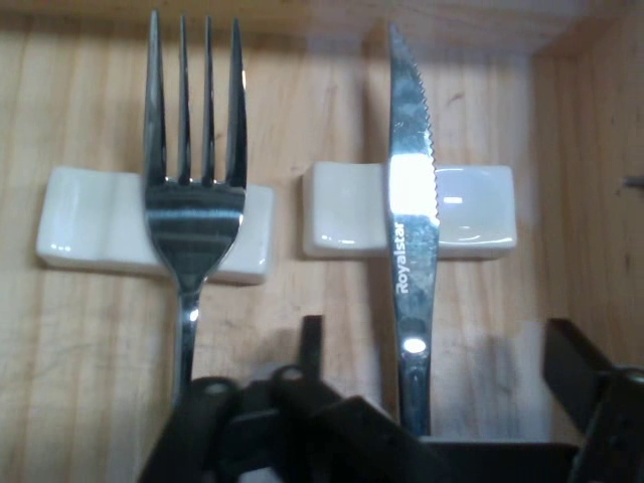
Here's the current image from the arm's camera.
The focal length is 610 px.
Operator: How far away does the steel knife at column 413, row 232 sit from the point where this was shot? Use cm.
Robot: About 20.2 cm.
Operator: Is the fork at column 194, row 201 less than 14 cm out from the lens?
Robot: No.
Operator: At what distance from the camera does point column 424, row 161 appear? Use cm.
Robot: About 20.6 cm.
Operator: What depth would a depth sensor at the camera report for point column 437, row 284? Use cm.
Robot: About 21.7 cm.
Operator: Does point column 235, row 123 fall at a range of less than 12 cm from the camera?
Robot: No.
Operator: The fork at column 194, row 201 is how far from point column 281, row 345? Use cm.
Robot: About 5.6 cm.
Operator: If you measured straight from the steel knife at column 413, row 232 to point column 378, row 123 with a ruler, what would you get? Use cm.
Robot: About 5.0 cm.
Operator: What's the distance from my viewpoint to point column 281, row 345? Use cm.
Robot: About 20.6 cm.
